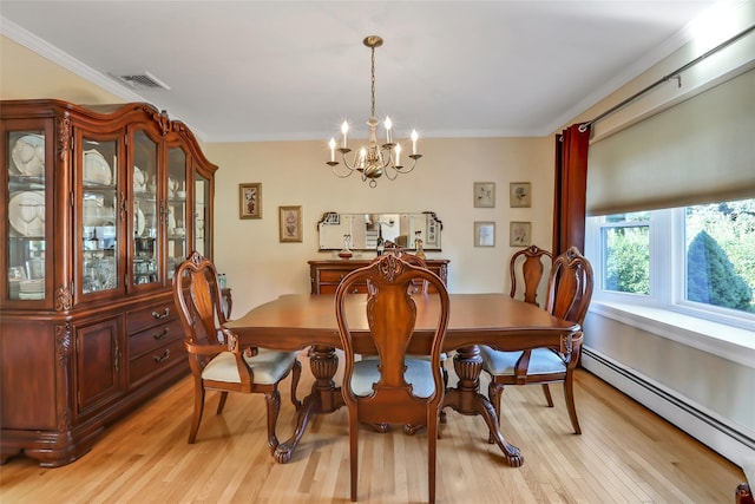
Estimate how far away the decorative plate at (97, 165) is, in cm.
211.5
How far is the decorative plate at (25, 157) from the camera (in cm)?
187.5
